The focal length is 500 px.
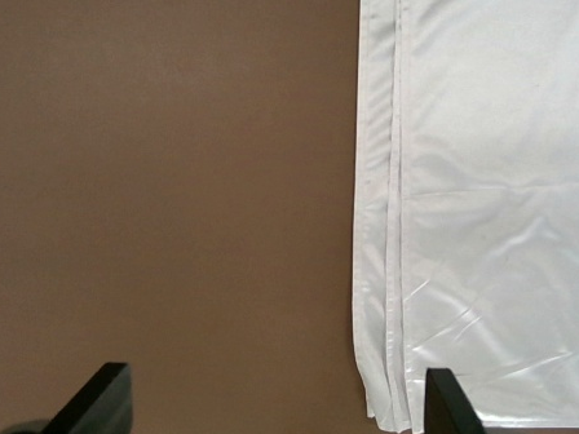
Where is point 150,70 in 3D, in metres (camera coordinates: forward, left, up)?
(0.590, 0.163, 0.173)

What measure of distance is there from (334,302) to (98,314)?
30.8 cm

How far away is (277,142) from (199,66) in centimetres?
12.7

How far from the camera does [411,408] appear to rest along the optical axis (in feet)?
2.200

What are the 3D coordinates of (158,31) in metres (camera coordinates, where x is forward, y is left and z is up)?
(0.580, 0.152, 0.215)

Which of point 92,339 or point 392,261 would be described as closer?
point 392,261

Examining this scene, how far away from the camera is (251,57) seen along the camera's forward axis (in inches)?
22.89

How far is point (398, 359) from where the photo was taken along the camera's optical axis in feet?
2.152

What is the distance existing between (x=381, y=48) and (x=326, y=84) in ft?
0.250

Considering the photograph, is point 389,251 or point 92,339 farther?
point 92,339

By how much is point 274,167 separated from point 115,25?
24.7 centimetres

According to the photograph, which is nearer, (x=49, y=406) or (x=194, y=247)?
(x=194, y=247)

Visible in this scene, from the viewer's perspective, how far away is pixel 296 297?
0.649 m

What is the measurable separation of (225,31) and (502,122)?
1.125 feet

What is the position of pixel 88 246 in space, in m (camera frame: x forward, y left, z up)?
(0.645, 0.254, -0.037)

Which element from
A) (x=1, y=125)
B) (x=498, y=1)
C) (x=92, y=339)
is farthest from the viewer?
(x=92, y=339)

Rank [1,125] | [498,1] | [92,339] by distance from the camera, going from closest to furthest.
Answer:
[498,1] → [1,125] → [92,339]

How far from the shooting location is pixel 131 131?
0.608m

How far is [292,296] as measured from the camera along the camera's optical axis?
25.55 inches

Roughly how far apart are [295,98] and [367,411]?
42.5 centimetres

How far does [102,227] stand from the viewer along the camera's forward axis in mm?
639

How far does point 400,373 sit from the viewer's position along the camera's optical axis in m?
0.660

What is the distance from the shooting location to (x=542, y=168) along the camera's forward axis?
23.34 inches
